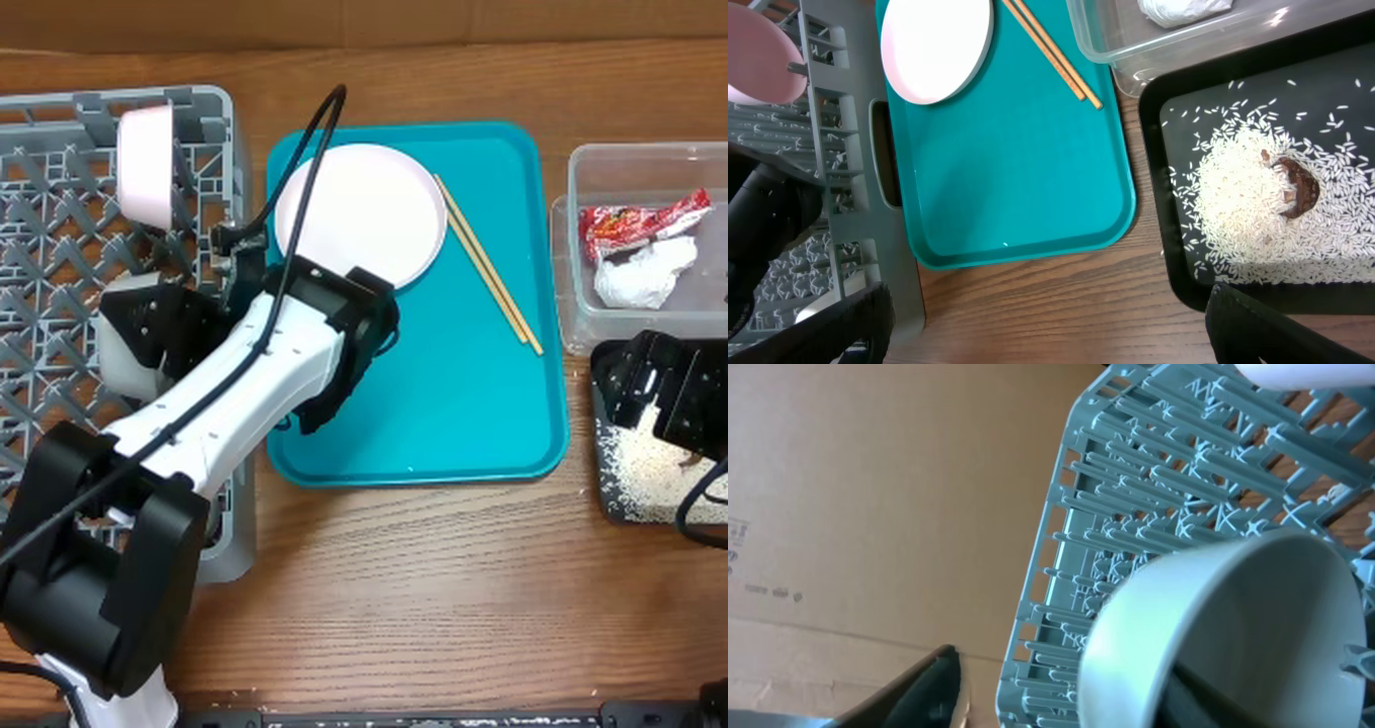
Along the gripper's pointing direction, the teal tray at (1021, 173) lies ahead of the fingertips by 264 millimetres.
The off-center distance of the black tray at (1172, 264) from the gripper centerline is 106 millimetres to the right.
The teal tray at (1021, 173) lies to the gripper's left.
